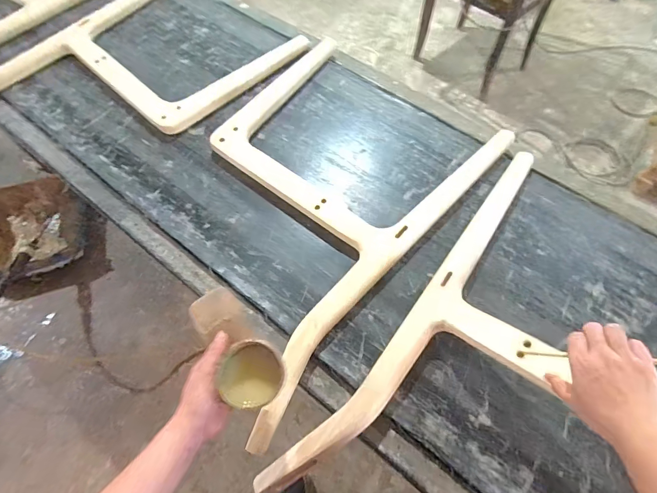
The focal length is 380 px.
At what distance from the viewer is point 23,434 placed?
120.3 centimetres

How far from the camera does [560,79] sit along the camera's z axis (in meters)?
1.857

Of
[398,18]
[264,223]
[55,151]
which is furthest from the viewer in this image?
[398,18]

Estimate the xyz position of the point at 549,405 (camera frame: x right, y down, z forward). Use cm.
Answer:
(34.9, 25.1, 58.6)

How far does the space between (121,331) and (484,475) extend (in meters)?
1.327

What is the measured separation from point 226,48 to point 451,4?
1.495 metres

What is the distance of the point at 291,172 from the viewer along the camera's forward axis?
31.08 inches

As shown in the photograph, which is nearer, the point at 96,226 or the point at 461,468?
the point at 461,468

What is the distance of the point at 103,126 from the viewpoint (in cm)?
87.2

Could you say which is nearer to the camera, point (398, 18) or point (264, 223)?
point (264, 223)

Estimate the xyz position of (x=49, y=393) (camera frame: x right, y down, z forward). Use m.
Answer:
(-0.909, 0.479, 1.260)

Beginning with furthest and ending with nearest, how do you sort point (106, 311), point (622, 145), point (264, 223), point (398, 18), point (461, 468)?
point (398, 18), point (622, 145), point (106, 311), point (264, 223), point (461, 468)

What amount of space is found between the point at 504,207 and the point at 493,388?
0.336m

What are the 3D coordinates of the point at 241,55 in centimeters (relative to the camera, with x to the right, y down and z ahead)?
(-21.9, -48.3, 96.4)

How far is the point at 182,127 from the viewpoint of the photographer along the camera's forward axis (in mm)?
854

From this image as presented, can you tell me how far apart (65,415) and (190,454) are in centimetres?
110.4

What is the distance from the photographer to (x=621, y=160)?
63.00 inches

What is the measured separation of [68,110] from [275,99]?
48.3 cm

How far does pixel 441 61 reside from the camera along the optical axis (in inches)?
80.94

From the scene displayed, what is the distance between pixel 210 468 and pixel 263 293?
2.531 feet

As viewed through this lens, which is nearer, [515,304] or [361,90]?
[515,304]

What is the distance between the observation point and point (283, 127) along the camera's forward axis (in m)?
0.858

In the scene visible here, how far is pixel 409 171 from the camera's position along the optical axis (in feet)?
2.613
